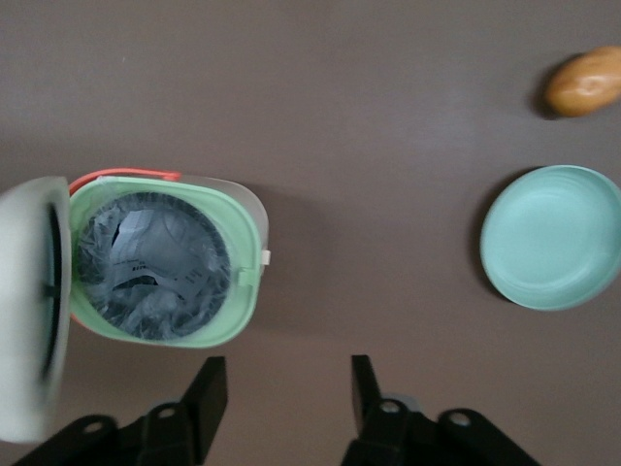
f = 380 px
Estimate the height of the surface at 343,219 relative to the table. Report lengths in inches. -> 0.0 inches
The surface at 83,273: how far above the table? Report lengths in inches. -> 7.3 inches
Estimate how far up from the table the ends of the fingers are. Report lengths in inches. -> 14.1 inches
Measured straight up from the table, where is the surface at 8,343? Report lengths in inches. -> 10.9 inches
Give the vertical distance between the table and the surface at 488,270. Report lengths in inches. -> 0.8 inches
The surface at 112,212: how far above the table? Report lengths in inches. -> 7.2 inches
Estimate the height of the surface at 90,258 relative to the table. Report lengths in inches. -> 7.3 inches
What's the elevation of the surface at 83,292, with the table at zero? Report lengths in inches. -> 7.3 inches
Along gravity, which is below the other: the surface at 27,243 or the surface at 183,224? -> The surface at 183,224
